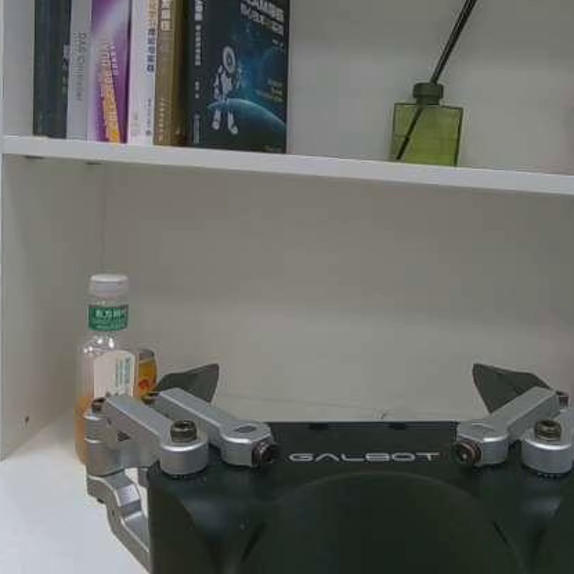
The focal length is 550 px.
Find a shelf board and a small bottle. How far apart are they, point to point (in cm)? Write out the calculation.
Shelf board: pixel (17, 145), depth: about 53.5 cm
Small bottle: pixel (434, 137), depth: about 70.4 cm
Difference in the image plane: about 45.0 cm
Depth difference = 70.4 - 53.5 = 16.9 cm
Distance = sqrt(difference in the image plane^2 + depth difference^2) = sqrt(45.0^2 + 16.9^2) = 48.1 cm
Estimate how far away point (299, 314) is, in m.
0.780
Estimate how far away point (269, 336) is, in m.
0.786
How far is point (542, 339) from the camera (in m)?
0.767
